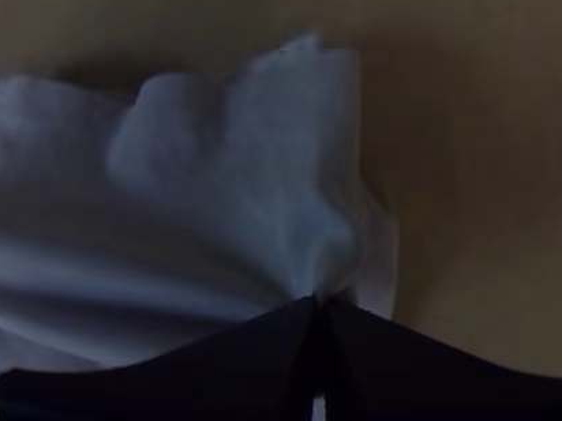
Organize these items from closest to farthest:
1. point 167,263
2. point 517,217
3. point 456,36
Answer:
point 167,263, point 517,217, point 456,36

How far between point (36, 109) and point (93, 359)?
98mm

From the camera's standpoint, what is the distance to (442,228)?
6.79 inches

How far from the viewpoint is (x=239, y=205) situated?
14.7cm

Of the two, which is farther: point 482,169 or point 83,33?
point 83,33

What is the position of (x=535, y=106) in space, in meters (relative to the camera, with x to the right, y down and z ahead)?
(0.111, -0.045, 0.180)

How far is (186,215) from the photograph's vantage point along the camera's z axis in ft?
0.502

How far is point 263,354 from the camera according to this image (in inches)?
2.60

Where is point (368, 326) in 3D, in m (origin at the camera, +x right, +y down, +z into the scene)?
(0.015, 0.021, 0.080)

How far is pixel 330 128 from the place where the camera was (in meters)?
0.135

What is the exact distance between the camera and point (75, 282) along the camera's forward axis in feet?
0.511

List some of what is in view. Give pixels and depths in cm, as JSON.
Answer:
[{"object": "t-shirt", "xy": [119, 217], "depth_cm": 15.8}]

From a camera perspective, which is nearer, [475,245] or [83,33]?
[475,245]

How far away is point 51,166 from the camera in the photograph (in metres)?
0.165

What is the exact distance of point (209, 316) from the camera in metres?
0.148

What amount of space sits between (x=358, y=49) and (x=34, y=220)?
0.494ft

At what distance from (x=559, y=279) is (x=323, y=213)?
10.7cm

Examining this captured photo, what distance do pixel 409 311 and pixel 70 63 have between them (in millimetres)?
191
